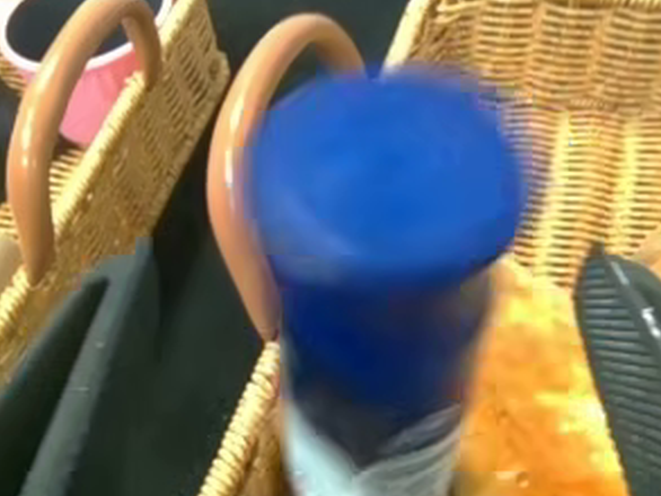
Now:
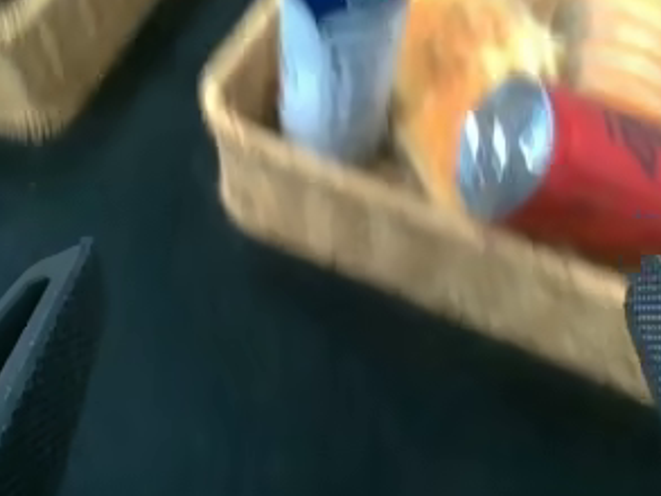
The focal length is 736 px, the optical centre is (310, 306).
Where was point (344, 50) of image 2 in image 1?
[393, 480]
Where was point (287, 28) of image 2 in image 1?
[300, 451]
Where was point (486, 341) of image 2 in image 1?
out of view
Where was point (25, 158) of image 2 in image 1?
out of view
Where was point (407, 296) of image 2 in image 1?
out of view
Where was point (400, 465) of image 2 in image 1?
out of view
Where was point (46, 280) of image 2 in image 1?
on the gripper
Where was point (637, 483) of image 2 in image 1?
out of view
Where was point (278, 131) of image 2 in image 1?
out of view
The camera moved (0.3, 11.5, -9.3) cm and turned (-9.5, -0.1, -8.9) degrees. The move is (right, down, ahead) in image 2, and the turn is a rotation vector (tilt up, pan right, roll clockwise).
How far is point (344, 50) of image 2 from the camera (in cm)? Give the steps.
In image 1: (393, 480)
Lens distortion: small
With the camera's turn undone = (393, 480) rotated by (9.5, 0.1, 8.9) degrees = (374, 366)
Parallax in y = 366 - 50 = 316 px
Pixels from centre = 366 - 306 = 60 px
Depth = (focal length * move down - pixels from centre * move ahead) / parallax = (736 * 11.5 - 60 * (-9.3)) / 316 = (8464 - (-558)) / 316 = 9022 / 316 = 28.6 cm
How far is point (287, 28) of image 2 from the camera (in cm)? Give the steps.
In image 1: (300, 451)
Lens distortion: small
With the camera's turn undone = (300, 451) rotated by (9.5, 0.1, 8.9) degrees = (289, 325)
Parallax in y = 325 - 28 = 297 px
Pixels from centre = 325 - 306 = 19 px
Depth = (focal length * move down - pixels from centre * move ahead) / parallax = (736 * 11.5 - 19 * (-9.3)) / 297 = (8464 - (-176.7)) / 297 = 8640.7 / 297 = 29.1 cm
